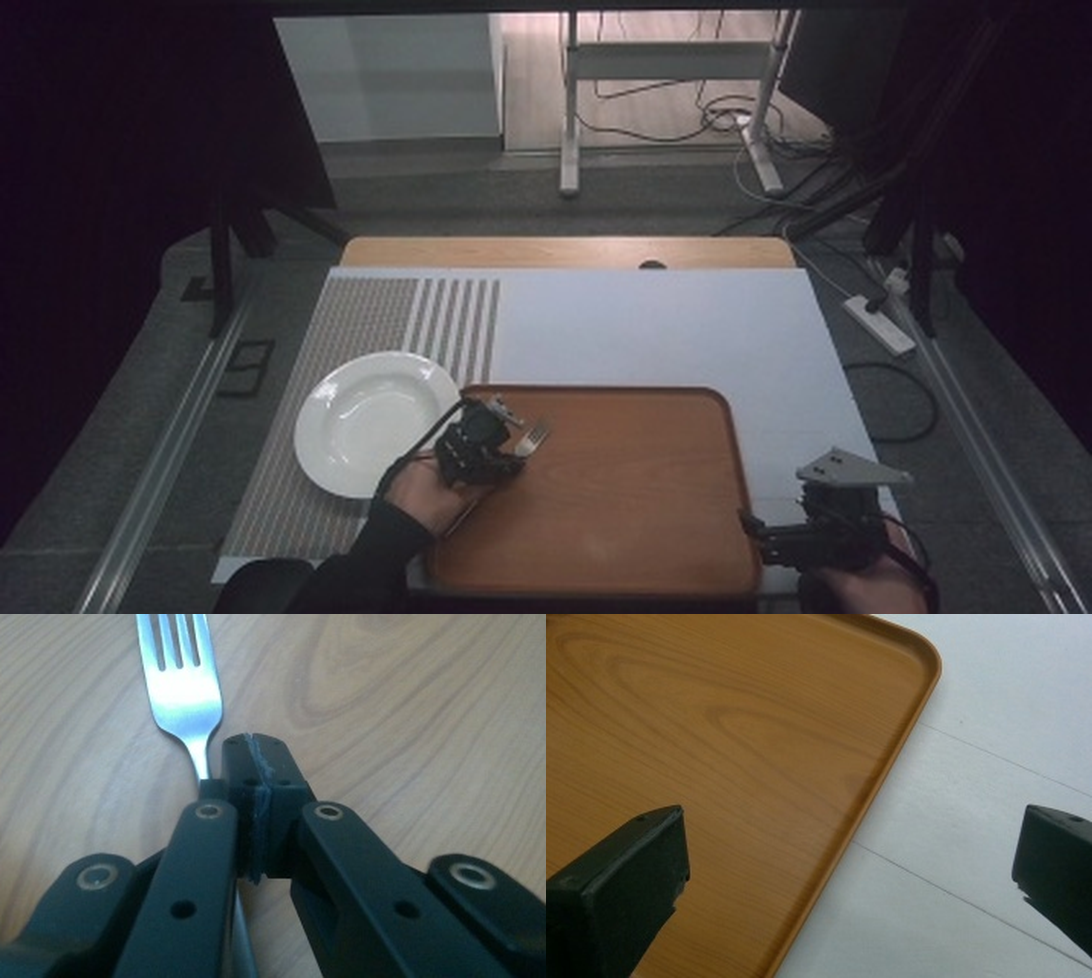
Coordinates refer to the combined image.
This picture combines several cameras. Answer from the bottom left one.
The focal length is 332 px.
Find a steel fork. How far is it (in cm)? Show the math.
Pixel: (181, 683)
Edge pixels: (148, 699), (219, 686)
Size in the image = √((219 - 148)² + (699 - 686)²) = 72 px
Actual size ≈ 2.4 cm
Distance from the camera = focal length · actual size / size in the image = 332 · 2.4 / 72 = 11.1 cm
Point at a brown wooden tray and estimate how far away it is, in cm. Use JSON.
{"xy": [399, 695], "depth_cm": 12.4}
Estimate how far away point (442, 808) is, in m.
0.122
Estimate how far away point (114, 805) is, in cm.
10.6
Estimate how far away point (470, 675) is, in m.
0.129
